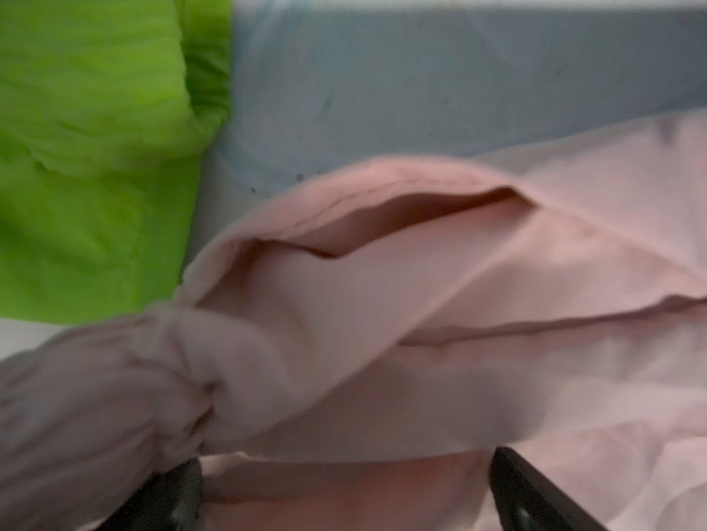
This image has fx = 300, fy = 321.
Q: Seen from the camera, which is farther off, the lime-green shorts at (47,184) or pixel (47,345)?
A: My answer is the lime-green shorts at (47,184).
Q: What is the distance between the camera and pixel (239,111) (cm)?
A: It's roughly 11 cm from the lens.
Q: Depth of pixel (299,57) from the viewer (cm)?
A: Depth: 11 cm.
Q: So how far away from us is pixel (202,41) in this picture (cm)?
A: Looks like 9 cm.
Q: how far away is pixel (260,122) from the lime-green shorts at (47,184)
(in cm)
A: The distance is about 7 cm.
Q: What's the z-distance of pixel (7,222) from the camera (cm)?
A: I'd estimate 9 cm.
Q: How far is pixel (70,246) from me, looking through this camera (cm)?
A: 10 cm, roughly.
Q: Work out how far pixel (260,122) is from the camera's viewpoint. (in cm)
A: It's about 11 cm away.
